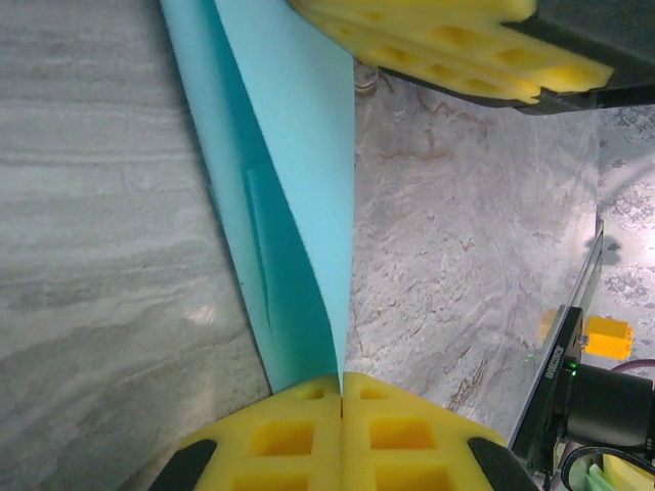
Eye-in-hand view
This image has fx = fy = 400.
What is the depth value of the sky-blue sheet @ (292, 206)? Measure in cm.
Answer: 7.8 cm.
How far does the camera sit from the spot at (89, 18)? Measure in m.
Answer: 0.054 m.
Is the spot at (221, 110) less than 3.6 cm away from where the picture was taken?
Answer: No.
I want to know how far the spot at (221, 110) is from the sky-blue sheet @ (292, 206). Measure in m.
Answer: 0.021 m.
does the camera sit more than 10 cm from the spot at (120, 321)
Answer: No.
